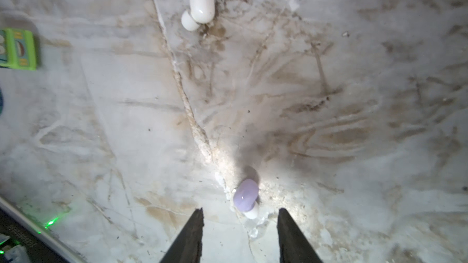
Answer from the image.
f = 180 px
> Report the horizontal and vertical correction that brings the gripper in line with the white earbud near (201,2). Answer in a sentence.
To face the white earbud near (201,2) head-on, the hand should translate 2.3 centimeters to the left and 9.9 centimeters up.
> distance from camera to the lavender earbud near (246,198)? Answer in a sentence.
The camera sees the lavender earbud near (246,198) at a depth of 12.5 centimeters.
> Project the fingertip-to-white earbud near (201,2) vector onto the approach axis: how long is it? Answer in a sentence.
The white earbud near (201,2) lies ahead of the gripper tips, along the gripper axis, by 6.7 centimeters.
